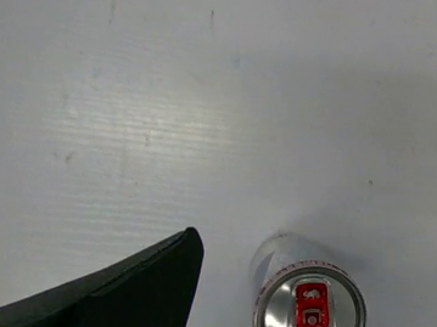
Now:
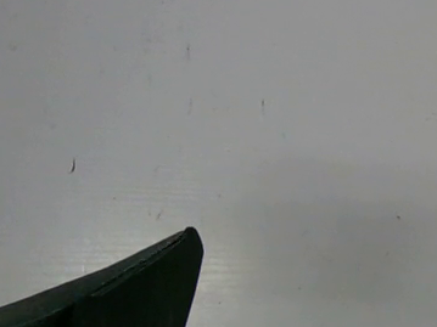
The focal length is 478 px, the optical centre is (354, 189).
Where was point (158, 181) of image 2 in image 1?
[67, 113]
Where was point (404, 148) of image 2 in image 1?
[393, 92]
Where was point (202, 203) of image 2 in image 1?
[124, 146]
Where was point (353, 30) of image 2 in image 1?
out of view
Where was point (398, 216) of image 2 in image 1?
[371, 181]
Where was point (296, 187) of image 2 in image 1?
[246, 134]
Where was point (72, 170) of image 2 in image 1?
out of view
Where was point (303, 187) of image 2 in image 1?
[255, 135]
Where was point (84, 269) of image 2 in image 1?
out of view
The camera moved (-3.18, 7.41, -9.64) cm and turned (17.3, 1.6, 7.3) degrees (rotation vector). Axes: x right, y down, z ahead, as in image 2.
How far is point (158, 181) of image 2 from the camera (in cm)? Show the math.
Match in image 1: (67, 113)
Lens distortion: small
Without the rotation = (67, 113) rotated by (-17.3, -1.6, -7.3) degrees = (47, 297)
Disparity in y = 297 - 181 = 116 px
Pixels from centre = 297 - 189 = 108 px
Depth = (focal length × move down - pixels from centre × move ahead) / disparity = (478 × 7.41 - 108 × (-9.64)) / 116 = (3541.98 - (-1041.12)) / 116 = 4583.1 / 116 = 39.5 cm
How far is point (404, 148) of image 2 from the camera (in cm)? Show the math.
Match in image 1: (393, 92)
Lens distortion: small
Without the rotation = (393, 92) rotated by (-17.3, -1.6, -7.3) degrees = (376, 234)
Disparity in y = 234 - 148 = 86 px
Pixels from centre = 234 - 189 = 45 px
Depth = (focal length × move down - pixels from centre × move ahead) / disparity = (478 × 7.41 - 45 × (-9.64)) / 86 = (3541.98 - (-433.8)) / 86 = 3975.78 / 86 = 46.2 cm
